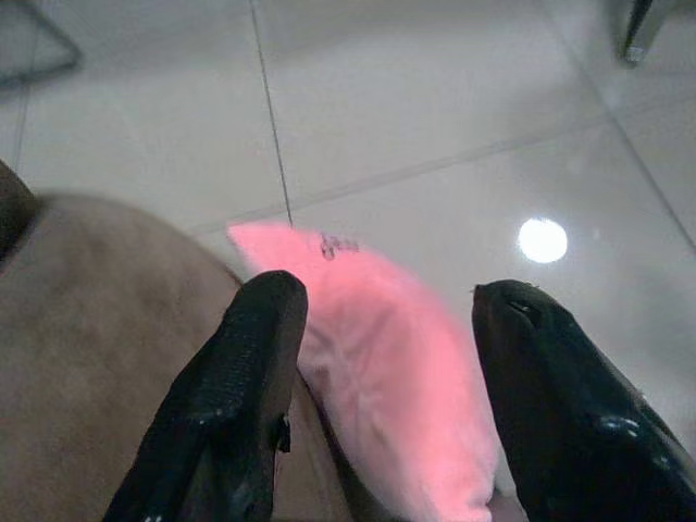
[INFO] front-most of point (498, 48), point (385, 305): point (385, 305)
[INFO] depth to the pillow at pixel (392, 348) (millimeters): 308
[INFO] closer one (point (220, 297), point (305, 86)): point (220, 297)
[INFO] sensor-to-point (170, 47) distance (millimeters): 915
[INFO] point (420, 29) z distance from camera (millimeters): 825
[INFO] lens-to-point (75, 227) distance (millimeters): 332
